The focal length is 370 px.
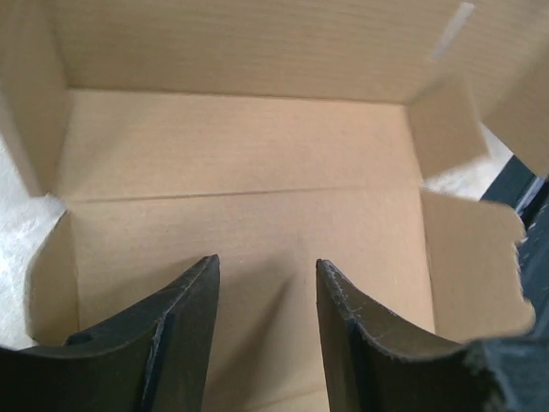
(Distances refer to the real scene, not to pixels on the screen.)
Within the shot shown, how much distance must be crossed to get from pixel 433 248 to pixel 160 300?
143mm

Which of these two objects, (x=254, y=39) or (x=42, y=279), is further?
(x=254, y=39)

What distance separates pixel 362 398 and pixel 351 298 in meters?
0.037

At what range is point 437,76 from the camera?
0.176 m

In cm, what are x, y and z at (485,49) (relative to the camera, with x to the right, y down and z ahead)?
(9.3, -6.9, 15.8)

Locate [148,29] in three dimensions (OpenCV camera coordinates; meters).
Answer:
(-0.046, -0.064, 0.136)

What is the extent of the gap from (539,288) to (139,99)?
26.0 centimetres

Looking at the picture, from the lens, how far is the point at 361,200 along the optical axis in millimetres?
186

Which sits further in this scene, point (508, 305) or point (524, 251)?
point (524, 251)

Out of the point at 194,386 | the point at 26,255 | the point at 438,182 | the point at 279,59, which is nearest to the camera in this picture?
the point at 194,386

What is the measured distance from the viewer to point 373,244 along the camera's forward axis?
0.600 feet

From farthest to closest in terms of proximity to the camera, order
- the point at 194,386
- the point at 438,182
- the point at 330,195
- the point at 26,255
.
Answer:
the point at 438,182
the point at 330,195
the point at 26,255
the point at 194,386

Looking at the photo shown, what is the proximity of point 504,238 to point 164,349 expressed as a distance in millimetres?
157

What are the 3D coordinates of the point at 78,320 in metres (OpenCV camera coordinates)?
(-0.070, 0.041, 0.134)

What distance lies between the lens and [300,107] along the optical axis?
0.599 ft

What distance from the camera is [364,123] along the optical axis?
19.1 cm

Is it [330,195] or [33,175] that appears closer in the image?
[33,175]

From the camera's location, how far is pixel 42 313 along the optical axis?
0.122m

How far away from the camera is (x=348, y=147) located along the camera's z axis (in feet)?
0.616

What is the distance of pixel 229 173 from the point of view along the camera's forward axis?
16.5 cm

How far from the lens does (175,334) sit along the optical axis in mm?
90

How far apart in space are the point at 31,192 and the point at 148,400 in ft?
0.311
